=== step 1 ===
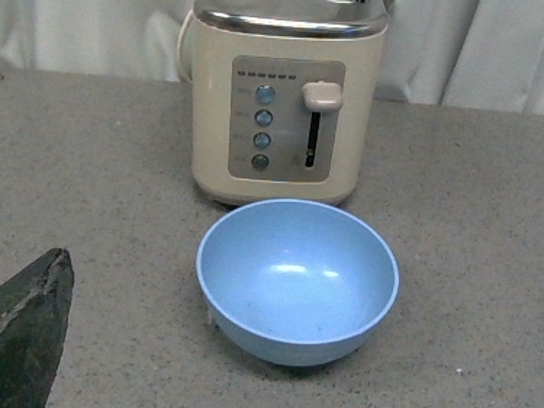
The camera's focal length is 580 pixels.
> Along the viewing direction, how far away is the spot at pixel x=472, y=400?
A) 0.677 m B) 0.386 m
B
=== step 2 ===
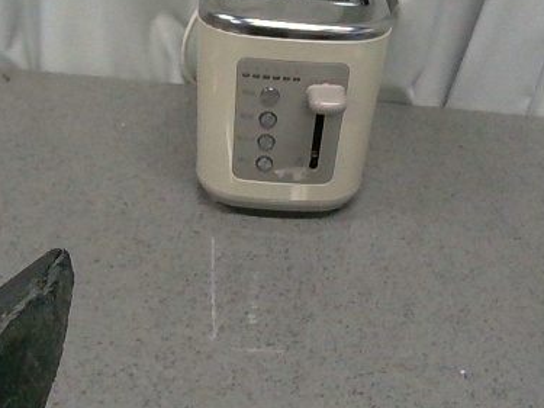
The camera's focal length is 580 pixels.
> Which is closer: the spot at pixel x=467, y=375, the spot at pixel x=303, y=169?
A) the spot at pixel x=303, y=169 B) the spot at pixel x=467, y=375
B
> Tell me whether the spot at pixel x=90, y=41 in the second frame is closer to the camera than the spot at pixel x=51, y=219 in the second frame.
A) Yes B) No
B
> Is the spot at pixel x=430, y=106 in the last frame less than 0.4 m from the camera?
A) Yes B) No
B
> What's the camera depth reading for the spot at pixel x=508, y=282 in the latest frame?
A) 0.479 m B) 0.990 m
A
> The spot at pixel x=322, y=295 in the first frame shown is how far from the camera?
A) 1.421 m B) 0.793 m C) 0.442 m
C
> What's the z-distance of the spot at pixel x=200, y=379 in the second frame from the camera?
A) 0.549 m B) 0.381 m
B
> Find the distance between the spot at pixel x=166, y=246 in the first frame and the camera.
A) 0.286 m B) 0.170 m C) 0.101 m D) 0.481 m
D
